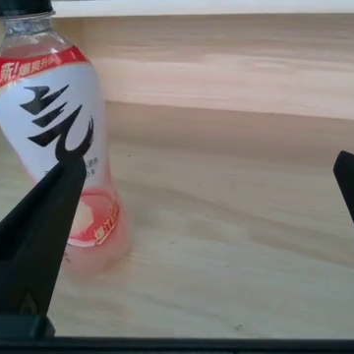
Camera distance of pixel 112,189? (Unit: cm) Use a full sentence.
Relative to the camera, pixel 112,189 sits at a depth of 25.1 cm.
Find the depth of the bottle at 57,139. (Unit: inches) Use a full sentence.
The z-distance from the camera to the bottle at 57,139 is 7.6 in.
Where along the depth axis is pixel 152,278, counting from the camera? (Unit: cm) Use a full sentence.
The camera is separated from pixel 152,278 by 27.0 cm.
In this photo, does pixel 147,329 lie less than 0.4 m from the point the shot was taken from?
yes
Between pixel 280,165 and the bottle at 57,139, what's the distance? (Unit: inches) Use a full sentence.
The Euclidean distance from pixel 280,165 to the bottle at 57,139 measures 10.8 in.
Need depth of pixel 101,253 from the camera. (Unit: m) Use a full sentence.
The camera is separated from pixel 101,253 by 0.253 m.
